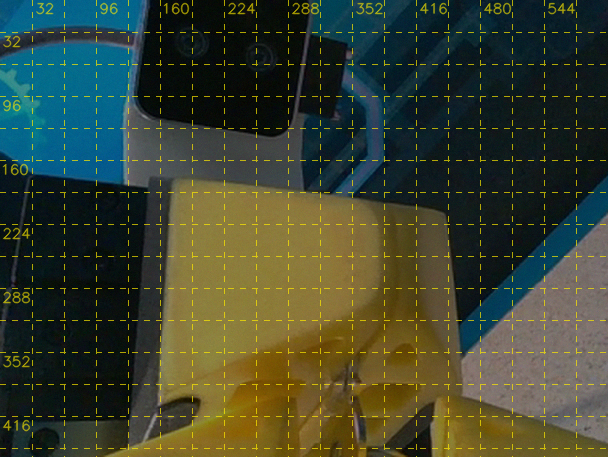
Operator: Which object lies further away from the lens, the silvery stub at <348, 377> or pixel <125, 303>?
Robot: Pixel <125, 303>
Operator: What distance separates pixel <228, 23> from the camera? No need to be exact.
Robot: 16 cm
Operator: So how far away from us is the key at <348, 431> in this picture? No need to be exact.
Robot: 10 cm
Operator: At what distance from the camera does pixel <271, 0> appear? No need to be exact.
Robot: 16 cm
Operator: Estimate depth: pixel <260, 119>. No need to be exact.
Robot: 16 cm
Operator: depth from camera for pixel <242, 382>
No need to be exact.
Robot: 9 cm
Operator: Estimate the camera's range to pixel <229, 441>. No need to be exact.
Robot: 8 cm
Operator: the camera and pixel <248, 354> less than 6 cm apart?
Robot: Nope
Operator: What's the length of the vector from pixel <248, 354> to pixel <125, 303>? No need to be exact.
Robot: 7 cm
